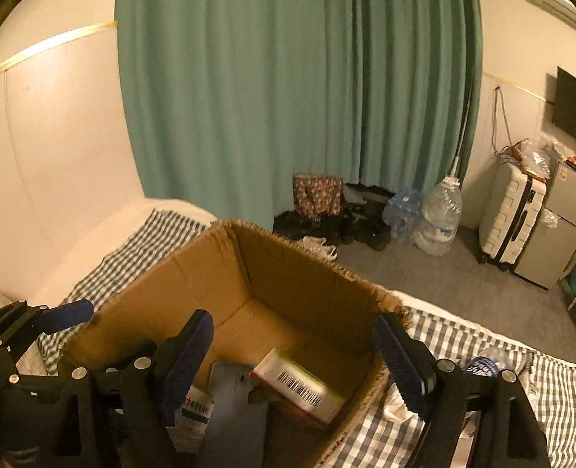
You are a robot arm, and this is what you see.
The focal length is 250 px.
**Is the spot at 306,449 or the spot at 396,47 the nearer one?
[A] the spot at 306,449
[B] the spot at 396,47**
[A]

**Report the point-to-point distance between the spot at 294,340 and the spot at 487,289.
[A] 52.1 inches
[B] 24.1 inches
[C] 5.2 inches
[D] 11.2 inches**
[A]

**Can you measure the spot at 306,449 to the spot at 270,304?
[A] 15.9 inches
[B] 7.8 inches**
[B]

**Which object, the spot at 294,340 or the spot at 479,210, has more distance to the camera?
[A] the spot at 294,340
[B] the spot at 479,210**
[B]

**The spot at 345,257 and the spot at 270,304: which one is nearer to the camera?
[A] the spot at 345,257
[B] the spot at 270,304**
[B]

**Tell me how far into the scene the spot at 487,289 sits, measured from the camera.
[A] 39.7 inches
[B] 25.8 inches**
[A]

